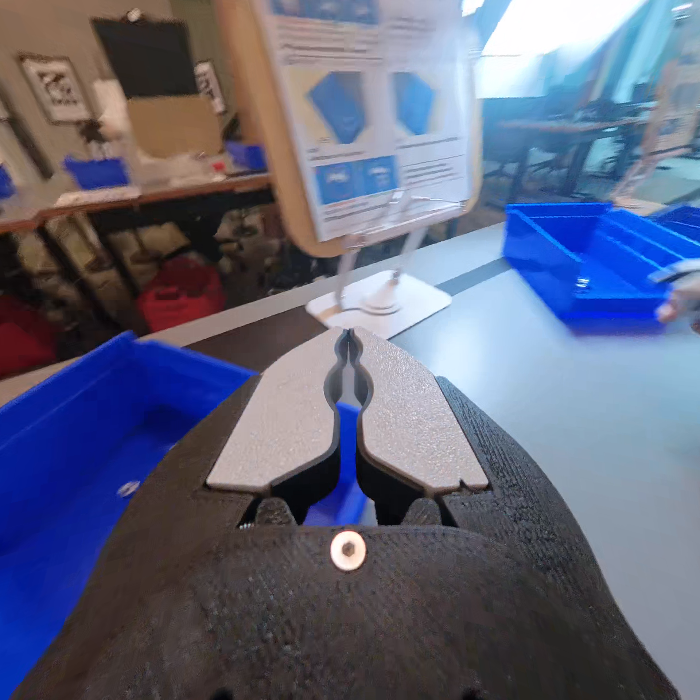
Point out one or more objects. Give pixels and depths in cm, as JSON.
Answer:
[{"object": "blue bin", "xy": [76, 416], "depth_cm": 28.7}]

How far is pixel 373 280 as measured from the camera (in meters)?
0.588

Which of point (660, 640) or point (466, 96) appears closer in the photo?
point (660, 640)

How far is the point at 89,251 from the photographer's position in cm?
254.5

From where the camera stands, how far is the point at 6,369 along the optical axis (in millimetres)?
1430

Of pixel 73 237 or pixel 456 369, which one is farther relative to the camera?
pixel 73 237

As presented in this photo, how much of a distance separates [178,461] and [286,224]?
0.301 metres

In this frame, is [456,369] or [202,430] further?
[456,369]

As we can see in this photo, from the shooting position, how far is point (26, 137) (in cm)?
273.7

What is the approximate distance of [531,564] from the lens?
0.052m

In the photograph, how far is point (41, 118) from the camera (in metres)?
2.789

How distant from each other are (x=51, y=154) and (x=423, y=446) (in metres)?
4.963

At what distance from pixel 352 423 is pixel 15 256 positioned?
176.5 centimetres

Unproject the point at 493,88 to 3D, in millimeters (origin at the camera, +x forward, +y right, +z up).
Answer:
(553, 270, 492)

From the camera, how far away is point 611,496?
0.281 m

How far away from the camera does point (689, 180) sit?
130.0 centimetres

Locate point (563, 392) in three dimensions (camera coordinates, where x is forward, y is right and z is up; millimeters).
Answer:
(376, 273, -54)

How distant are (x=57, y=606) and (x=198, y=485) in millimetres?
299
